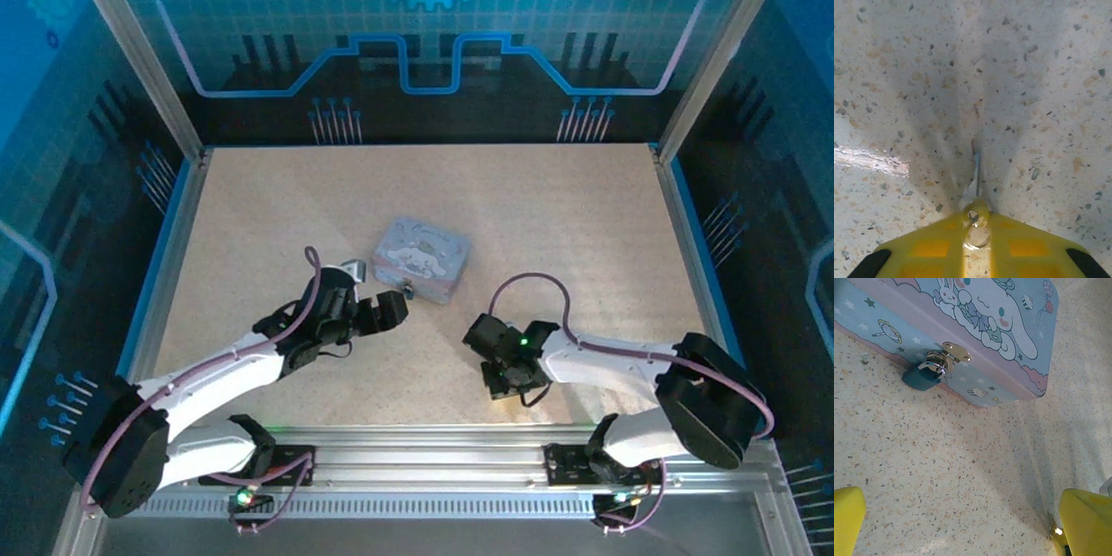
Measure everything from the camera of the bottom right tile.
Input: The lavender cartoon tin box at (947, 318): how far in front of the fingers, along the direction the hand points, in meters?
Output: ~0.082 meters
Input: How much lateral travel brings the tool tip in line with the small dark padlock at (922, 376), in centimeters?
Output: Left 3.1 centimeters
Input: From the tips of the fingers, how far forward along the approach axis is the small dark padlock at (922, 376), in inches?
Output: ~4.1 inches
